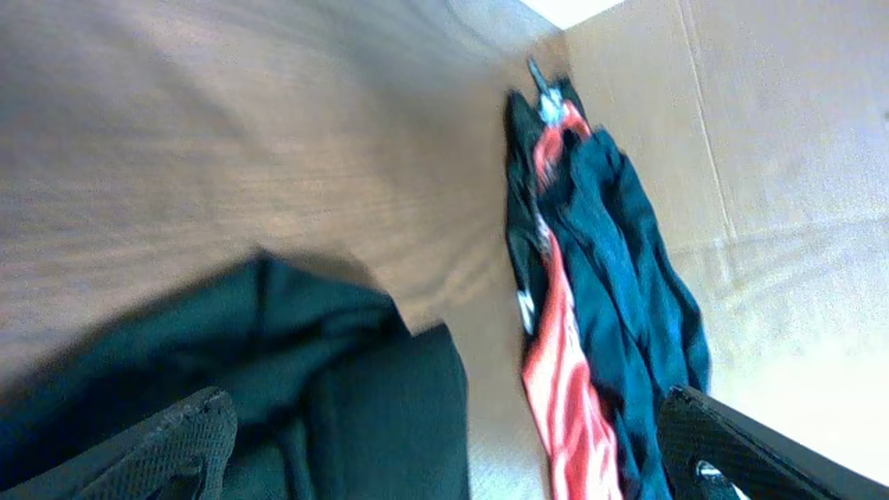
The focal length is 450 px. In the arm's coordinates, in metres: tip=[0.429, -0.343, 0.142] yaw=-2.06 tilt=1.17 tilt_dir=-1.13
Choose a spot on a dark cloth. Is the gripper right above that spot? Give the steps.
Dark cloth: pixel (347, 388)
Going straight down, the gripper lands at: (140, 413)
Offset right in the image ≈ 0.052 m
Offset up in the image ≈ 0.011 m
Image right, in the arm's axes = (cos(yaw), sin(yaw)) = (cos(-2.06), sin(-2.06)) = (-0.470, -0.883)
Image up, in the arm's axes = (-sin(yaw), cos(yaw)) = (0.883, -0.470)
Move = offset right × image right + offset up × image up = 0.052 × (-0.470, -0.883) + 0.011 × (0.883, -0.470) = (-0.015, -0.051) m
Target = tip + move = (0.429, -0.343) + (-0.015, -0.051) = (0.414, -0.394) m
Length of the move = √((-0.015)² + (-0.051)²) = 0.053 m
Lined up (within 0.02 m)? 0.053 ≥ 0.02, so no
